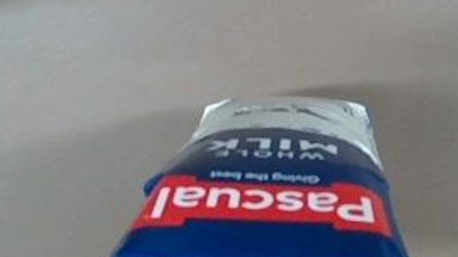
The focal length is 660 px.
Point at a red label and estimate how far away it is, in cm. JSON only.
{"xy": [344, 205], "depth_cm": 14.9}
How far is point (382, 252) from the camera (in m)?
0.134
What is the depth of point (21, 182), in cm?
39.1
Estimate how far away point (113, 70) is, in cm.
38.3
